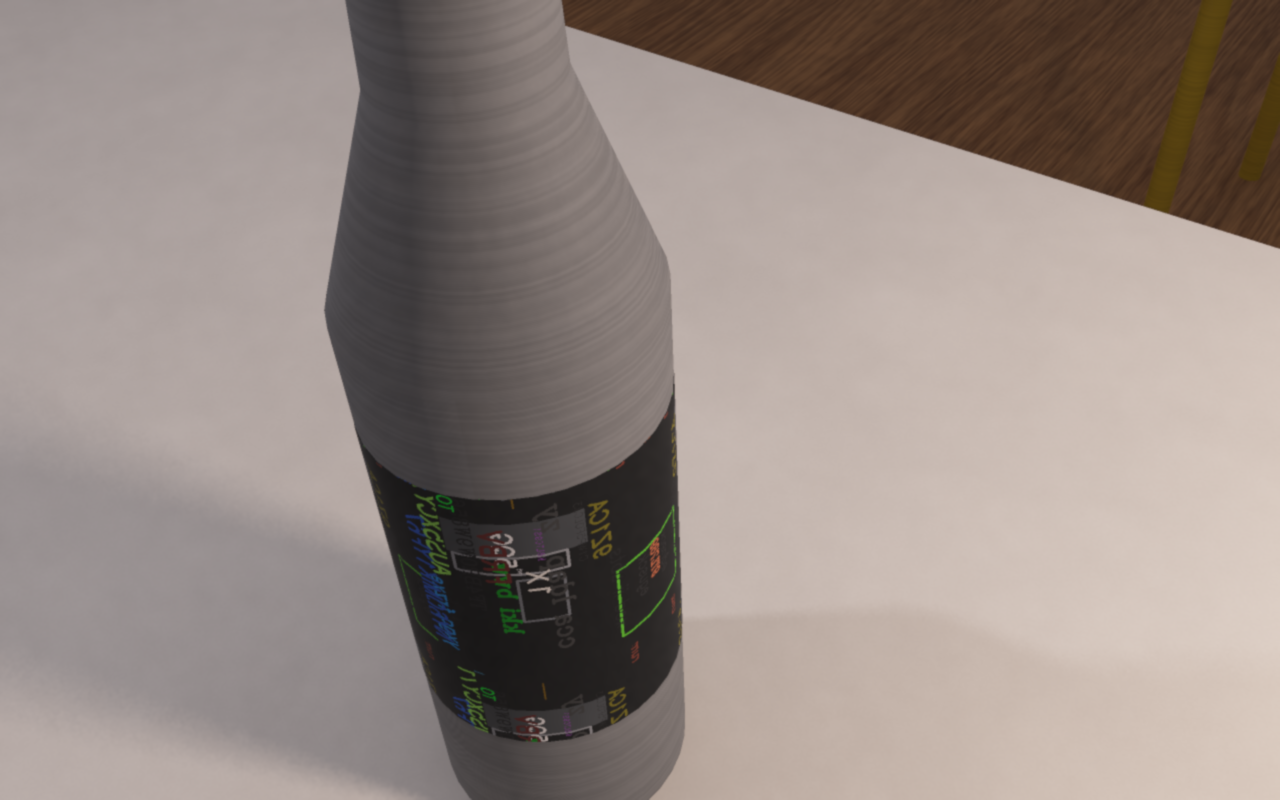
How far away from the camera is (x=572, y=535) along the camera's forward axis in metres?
0.211

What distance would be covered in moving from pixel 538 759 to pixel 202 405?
0.200 m

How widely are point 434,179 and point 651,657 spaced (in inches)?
4.72

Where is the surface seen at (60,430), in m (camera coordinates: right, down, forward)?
(-0.189, 0.010, 0.390)

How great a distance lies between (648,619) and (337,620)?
12.2 centimetres

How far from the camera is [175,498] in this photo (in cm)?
36.5

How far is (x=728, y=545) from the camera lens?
0.342 m

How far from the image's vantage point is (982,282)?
0.426 m

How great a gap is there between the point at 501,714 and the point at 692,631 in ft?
0.278

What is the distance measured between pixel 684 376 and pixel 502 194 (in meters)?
0.226

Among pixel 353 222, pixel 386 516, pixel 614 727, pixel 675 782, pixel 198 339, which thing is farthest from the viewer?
pixel 198 339

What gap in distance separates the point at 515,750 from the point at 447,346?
0.111m

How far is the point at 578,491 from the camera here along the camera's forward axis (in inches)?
8.05

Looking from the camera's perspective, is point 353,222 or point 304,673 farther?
point 304,673

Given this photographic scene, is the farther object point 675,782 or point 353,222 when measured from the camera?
point 675,782

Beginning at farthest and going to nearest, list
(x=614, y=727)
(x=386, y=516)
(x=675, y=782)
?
1. (x=675, y=782)
2. (x=614, y=727)
3. (x=386, y=516)

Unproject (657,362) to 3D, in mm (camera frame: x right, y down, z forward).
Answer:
(3, -6, 204)

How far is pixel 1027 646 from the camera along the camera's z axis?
1.024 feet

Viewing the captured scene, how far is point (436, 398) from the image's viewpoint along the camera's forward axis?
0.187 metres

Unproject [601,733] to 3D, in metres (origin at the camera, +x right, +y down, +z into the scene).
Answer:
(-0.008, 0.071, 0.255)

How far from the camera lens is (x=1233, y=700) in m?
0.298

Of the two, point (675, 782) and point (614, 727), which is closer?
point (614, 727)

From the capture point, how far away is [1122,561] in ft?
1.087
